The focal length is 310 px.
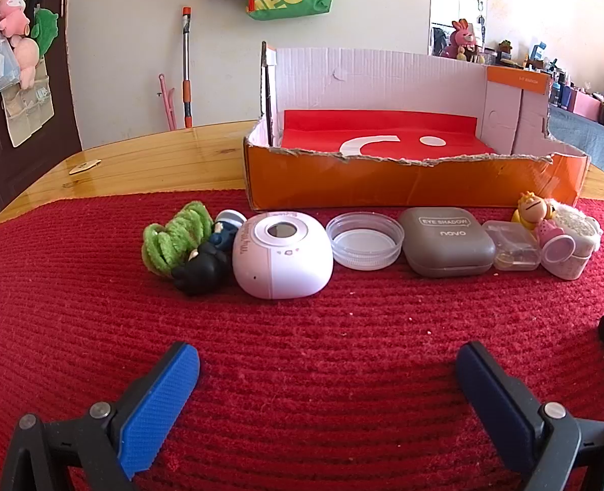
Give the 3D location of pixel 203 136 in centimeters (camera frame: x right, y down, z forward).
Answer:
(-14.3, -15.6, 41.1)

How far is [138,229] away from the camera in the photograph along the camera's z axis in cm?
19.7

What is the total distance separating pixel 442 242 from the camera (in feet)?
0.455

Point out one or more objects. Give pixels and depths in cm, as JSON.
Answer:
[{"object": "red mat", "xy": [326, 310], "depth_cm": 13.1}, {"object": "orange box", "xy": [407, 183], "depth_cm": 18.0}]

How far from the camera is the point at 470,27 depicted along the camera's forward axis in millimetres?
983

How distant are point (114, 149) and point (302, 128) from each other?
324 mm

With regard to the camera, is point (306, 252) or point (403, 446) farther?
point (306, 252)

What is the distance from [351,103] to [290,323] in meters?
0.310

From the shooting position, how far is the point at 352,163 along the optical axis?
168mm

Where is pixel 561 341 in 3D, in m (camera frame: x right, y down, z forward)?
(0.118, 0.043, 0.100)

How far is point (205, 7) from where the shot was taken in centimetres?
98.1

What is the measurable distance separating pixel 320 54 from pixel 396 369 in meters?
0.345

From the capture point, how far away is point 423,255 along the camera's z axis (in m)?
0.139

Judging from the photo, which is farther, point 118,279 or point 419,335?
point 118,279

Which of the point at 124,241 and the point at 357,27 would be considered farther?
the point at 357,27

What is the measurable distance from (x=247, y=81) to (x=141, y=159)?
3.337 feet

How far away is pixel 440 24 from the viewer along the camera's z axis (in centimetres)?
101.6

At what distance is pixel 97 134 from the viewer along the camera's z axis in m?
1.274
